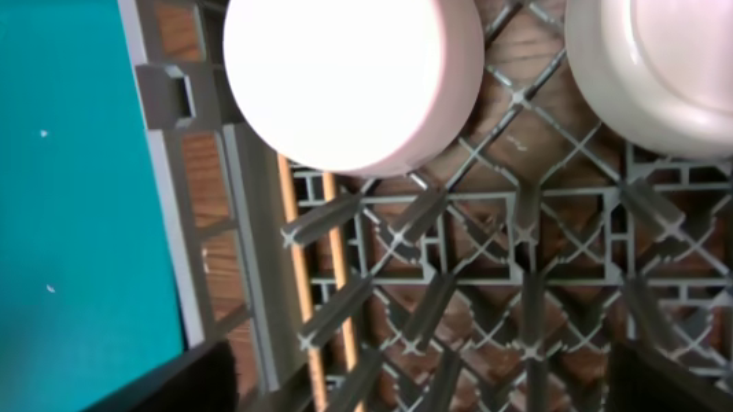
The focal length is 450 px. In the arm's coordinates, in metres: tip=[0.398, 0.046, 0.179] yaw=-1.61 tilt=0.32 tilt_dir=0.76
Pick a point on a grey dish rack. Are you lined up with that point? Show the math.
Grey dish rack: at (537, 214)
Where the gripper would land: (490, 199)
Error right in the image ≈ 0.026 m
Error up in the image ≈ -0.006 m
Image right, in the arm's axes = (cos(yaw), sin(yaw)) = (cos(-1.61), sin(-1.61)) = (-0.039, -0.999)
Image up, in the arm's axes = (-sin(yaw), cos(yaw)) = (0.999, -0.039)
Move = error right × image right + error up × image up = 0.026 × (-0.039, -0.999) + (-0.006) × (0.999, -0.039) = (-0.007, -0.026) m
New position = tip + move = (0.398, 0.046) + (-0.007, -0.026) = (0.391, 0.020) m
Distance to move = √((-0.007)² + (-0.026)²) = 0.027 m
Lined up (within 0.02 m)? 0.027 ≥ 0.02, so no
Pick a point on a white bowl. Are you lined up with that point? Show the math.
White bowl: at (352, 55)
Where the gripper would land: (490, 199)
Error right in the image ≈ -0.051 m
Error up in the image ≈ 0.073 m
Image right, in the arm's axes = (cos(yaw), sin(yaw)) = (cos(-1.61), sin(-1.61)) = (-0.039, -0.999)
Image up, in the arm's axes = (-sin(yaw), cos(yaw)) = (0.999, -0.039)
Move = error right × image right + error up × image up = -0.051 × (-0.039, -0.999) + 0.073 × (0.999, -0.039) = (0.075, 0.048) m
New position = tip + move = (0.398, 0.046) + (0.075, 0.048) = (0.473, 0.094) m
Distance to move = √(0.075² + 0.048²) = 0.089 m
Lined up (within 0.02 m)? 0.089 ≥ 0.02, so no
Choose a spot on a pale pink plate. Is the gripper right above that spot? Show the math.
Pale pink plate: at (713, 43)
Where the gripper would land: (490, 199)
Error right in the image ≈ 0.077 m
Error up in the image ≈ 0.075 m
Image right, in the arm's axes = (cos(yaw), sin(yaw)) = (cos(-1.61), sin(-1.61)) = (-0.039, -0.999)
Image up, in the arm's axes = (-sin(yaw), cos(yaw)) = (0.999, -0.039)
Move = error right × image right + error up × image up = 0.077 × (-0.039, -0.999) + 0.075 × (0.999, -0.039) = (0.072, -0.080) m
New position = tip + move = (0.398, 0.046) + (0.072, -0.080) = (0.470, -0.034) m
Distance to move = √(0.072² + (-0.080)²) = 0.108 m
Lined up (within 0.02 m)? 0.108 ≥ 0.02, so no
